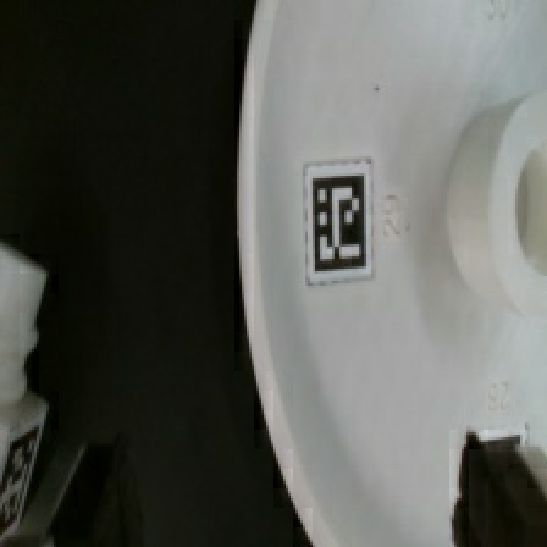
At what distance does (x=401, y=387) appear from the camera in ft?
0.497

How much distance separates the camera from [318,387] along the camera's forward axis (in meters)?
0.147

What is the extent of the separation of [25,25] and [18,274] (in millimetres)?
52

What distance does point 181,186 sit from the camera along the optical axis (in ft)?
0.472

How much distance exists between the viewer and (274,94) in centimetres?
13.7

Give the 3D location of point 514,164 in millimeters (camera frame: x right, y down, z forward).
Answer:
(77, -19, 125)

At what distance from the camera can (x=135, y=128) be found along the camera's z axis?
0.465 feet

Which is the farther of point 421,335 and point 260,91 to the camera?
point 421,335

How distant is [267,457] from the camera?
0.152 metres

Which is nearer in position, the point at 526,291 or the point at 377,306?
the point at 526,291

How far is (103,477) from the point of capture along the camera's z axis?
0.239ft

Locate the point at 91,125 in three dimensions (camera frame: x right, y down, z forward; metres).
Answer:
(-0.067, -0.029, 0.141)

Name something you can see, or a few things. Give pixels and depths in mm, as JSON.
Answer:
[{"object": "disc", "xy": [367, 367], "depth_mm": 150}, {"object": "tag", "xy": [338, 223], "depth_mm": 146}, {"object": "hub", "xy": [501, 208], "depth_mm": 125}]

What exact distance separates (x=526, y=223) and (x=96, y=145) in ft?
0.544

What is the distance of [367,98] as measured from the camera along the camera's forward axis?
14.5 cm

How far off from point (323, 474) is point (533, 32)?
0.410 ft

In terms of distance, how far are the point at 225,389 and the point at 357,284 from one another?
0.056 metres
